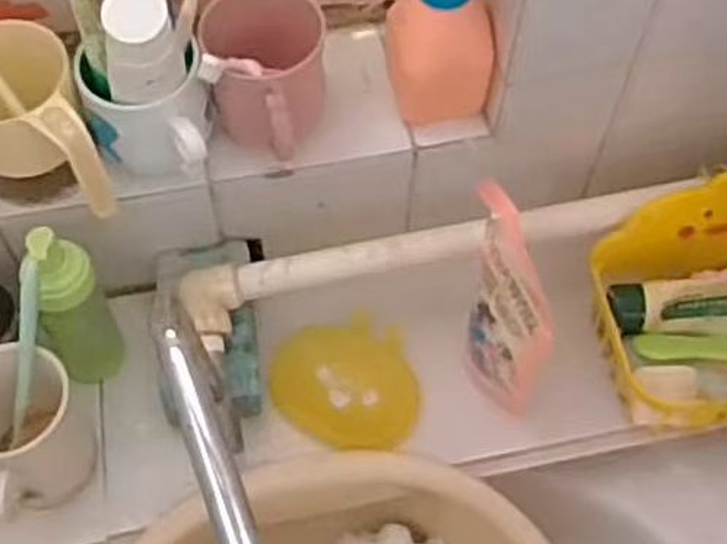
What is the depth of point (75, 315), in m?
0.638
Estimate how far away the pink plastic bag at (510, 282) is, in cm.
64.7
